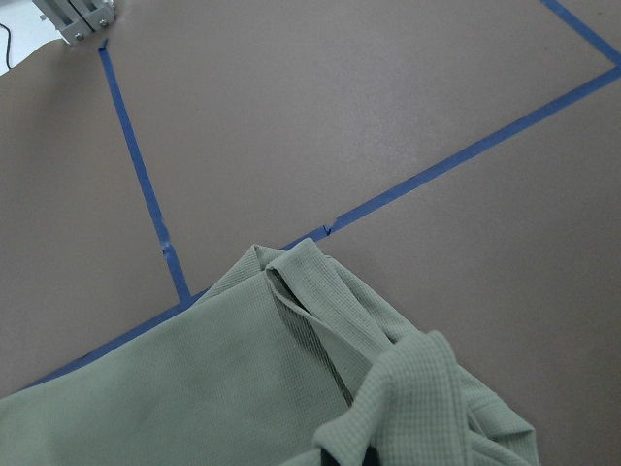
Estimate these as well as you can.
Q1. Checking: how far is the spot at (597, 202) from my camera right now? Round it. Answer in a sentence.
A1. Relative to the camera, the spot at (597, 202) sits at a depth of 0.31 m.

Q2. whats closer to the camera the spot at (447, 125) or the spot at (510, 237)
Answer in a sentence.
A2. Looking at the spot at (447, 125) and the spot at (510, 237), what sits nearer the lens is the spot at (510, 237).

Q3. Quick one: depth of the spot at (65, 241)? Round it. Answer in a sentence.
A3. From the look of it, the spot at (65, 241) is 0.41 m from the camera.

Q4. how far away is the spot at (217, 29) from the camera in this shot
Round it. Answer in a sentence.
A4. Relative to the camera, the spot at (217, 29) sits at a depth of 0.49 m.

Q5. depth from camera for the spot at (338, 354)
Round it. Answer in a sentence.
A5. In camera coordinates, the spot at (338, 354) has a depth of 0.31 m.

Q6. Find the depth of the spot at (499, 102). Round it. Answer in a sentence.
A6. From the look of it, the spot at (499, 102) is 0.37 m from the camera.

Q7. Give me the direct distance from the spot at (597, 202) to the spot at (499, 102). Round it. Answer in a sentence.
A7. The spot at (597, 202) and the spot at (499, 102) sit about 0.11 m from each other.

